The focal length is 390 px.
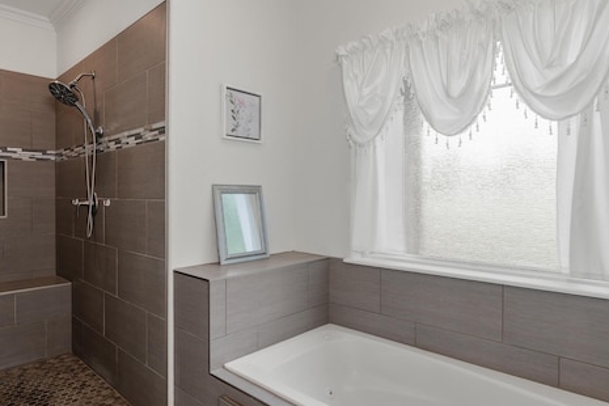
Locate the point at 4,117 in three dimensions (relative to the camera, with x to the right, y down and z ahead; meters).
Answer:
(-2.42, -0.69, 2.97)

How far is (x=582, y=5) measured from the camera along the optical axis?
1658 millimetres

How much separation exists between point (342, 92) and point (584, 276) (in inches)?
60.7

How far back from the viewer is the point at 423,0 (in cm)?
214

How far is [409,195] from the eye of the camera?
2.27 m

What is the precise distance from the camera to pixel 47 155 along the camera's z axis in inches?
126

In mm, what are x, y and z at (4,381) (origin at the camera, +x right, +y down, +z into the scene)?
(-2002, 1193, 2463)

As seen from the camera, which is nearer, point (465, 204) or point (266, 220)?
point (465, 204)

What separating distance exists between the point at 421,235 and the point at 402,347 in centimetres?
62

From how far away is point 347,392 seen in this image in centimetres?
216

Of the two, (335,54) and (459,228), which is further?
(335,54)

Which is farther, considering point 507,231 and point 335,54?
point 335,54

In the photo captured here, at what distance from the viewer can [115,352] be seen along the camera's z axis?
7.96ft

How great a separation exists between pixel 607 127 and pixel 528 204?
1.41ft

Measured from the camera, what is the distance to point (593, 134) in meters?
1.68

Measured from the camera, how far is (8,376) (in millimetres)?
2539

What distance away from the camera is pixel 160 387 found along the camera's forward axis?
209 centimetres

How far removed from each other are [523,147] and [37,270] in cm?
359

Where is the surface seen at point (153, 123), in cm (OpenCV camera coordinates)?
(-84, -44, 213)

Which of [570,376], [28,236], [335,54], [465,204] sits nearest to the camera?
[570,376]

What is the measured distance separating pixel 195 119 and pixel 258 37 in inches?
30.3

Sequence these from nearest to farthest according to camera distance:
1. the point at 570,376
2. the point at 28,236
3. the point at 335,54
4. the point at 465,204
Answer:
the point at 570,376 → the point at 465,204 → the point at 335,54 → the point at 28,236

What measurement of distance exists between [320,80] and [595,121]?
58.5 inches
